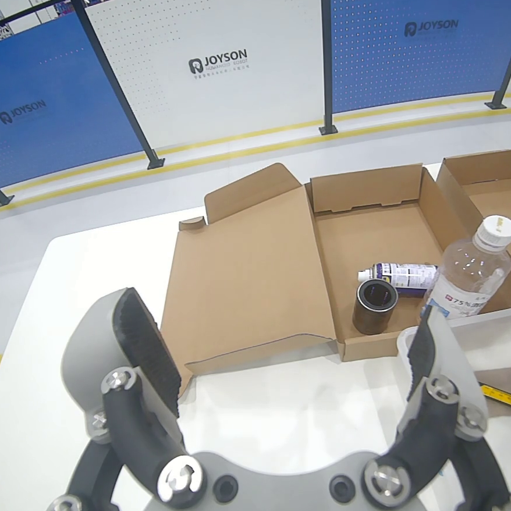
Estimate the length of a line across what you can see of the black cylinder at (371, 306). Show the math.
Actual span ≈ 4.7 cm
Opposite edges: (355, 304), (393, 310)
Span in pixels = √((393 - 355)² + (310 - 304)²) = 38 px
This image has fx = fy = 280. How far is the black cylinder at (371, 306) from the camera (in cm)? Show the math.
Depth = focal length · actual span / span in pixels = 280 · 4.7 / 38 = 34.6 cm
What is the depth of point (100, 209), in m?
2.076
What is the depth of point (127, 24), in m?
1.602
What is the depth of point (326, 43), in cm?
181.6
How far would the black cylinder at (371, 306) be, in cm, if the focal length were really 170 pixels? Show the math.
Depth = focal length · actual span / span in pixels = 170 · 4.7 / 38 = 21.0 cm
